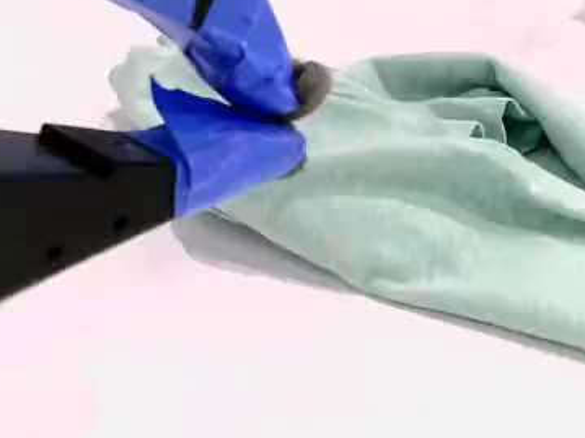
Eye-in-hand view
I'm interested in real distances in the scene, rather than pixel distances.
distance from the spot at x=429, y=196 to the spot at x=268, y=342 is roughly 0.06 m
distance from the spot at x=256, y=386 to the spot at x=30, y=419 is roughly 0.04 m
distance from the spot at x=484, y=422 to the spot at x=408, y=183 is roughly 0.07 m
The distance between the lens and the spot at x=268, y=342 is 0.17 m.
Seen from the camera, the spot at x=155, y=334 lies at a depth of 0.17 m.
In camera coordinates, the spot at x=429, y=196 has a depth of 0.18 m.
